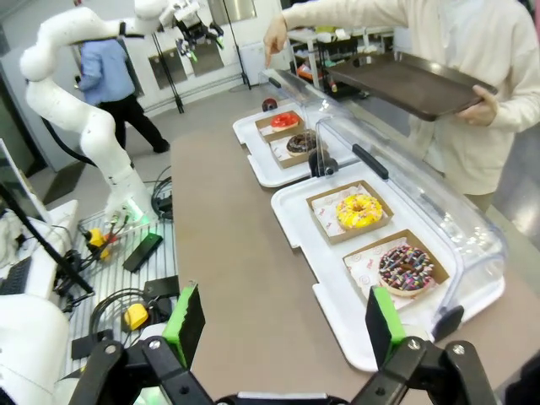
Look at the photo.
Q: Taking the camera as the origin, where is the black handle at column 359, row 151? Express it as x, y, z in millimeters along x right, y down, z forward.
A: 138, -89, 458
